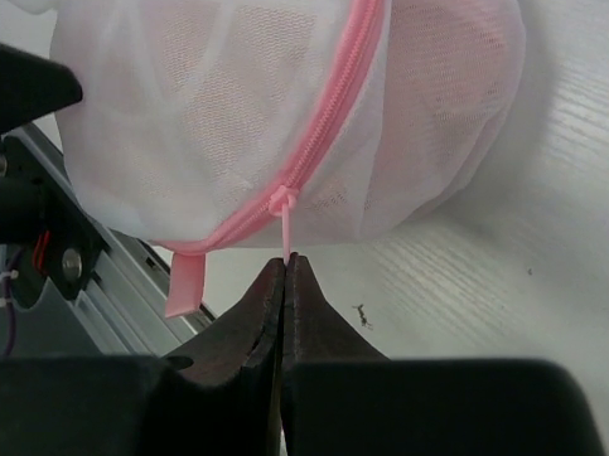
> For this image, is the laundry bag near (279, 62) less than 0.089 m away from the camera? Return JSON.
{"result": false}
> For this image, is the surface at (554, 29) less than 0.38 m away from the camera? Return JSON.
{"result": true}
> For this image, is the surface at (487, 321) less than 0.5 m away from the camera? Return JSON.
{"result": true}
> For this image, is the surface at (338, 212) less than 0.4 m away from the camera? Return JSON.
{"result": true}
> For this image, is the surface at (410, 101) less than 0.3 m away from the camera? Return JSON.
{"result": true}
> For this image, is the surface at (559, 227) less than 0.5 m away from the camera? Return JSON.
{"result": true}
